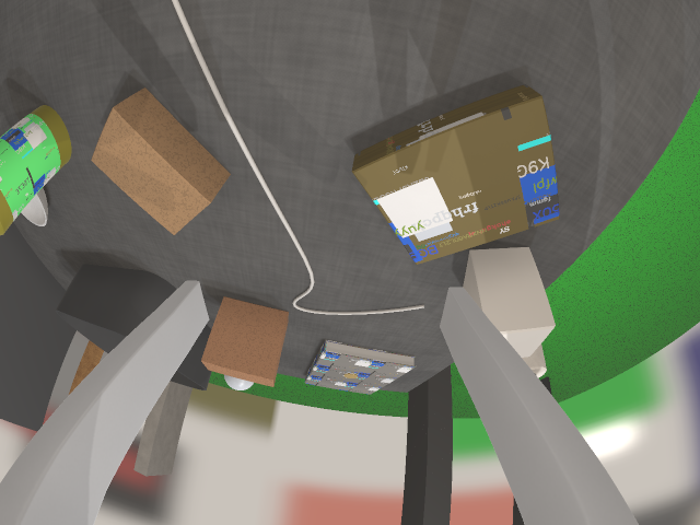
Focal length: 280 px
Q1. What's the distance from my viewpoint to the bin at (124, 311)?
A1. The depth is 9.3 in.

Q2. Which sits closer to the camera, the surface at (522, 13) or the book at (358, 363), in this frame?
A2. Going with the surface at (522, 13).

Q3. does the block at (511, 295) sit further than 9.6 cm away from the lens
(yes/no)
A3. Yes.

